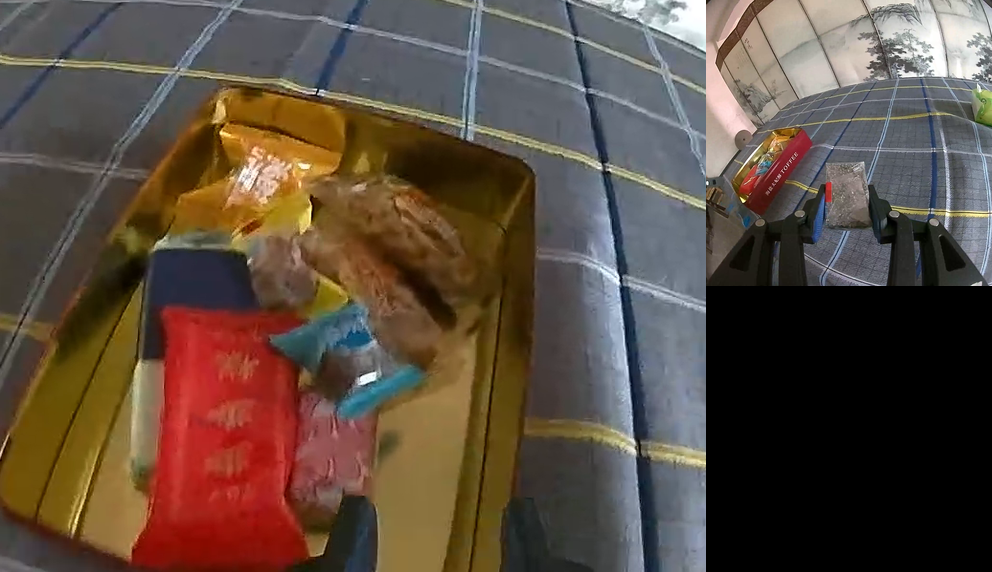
**Question:** Work out which of the flat red packet at pixel (220, 442) and the point at (142, 202) is closer to the camera.
**Answer:** The flat red packet at pixel (220, 442).

**Question:** Work out which of the point at (561, 237) and the point at (517, 399) is closer to the camera.
**Answer:** The point at (517, 399).

**Question:** Work out which of the point at (279, 104) and the point at (434, 440) is closer to the camera.
**Answer:** The point at (434, 440).

